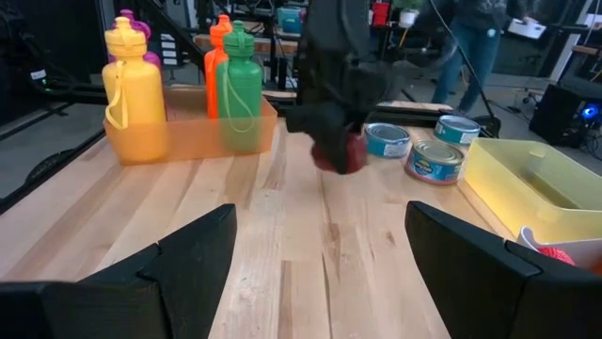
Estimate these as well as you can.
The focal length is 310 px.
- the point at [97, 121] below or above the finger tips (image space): Above.
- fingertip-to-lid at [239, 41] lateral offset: 10.1 centimetres to the left.
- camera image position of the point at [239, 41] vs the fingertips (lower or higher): Higher.
